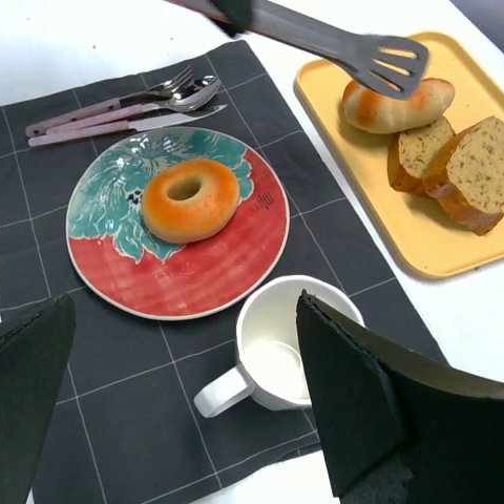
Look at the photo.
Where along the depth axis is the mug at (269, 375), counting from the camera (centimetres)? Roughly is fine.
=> 28 centimetres or so.
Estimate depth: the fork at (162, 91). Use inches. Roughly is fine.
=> It's about 19 inches away.
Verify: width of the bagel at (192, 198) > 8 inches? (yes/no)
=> no
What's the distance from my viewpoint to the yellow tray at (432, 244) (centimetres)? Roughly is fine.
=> Approximately 41 centimetres.
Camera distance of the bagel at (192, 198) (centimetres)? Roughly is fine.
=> That's 38 centimetres.
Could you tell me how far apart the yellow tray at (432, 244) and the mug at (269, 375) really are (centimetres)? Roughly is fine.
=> Roughly 24 centimetres.
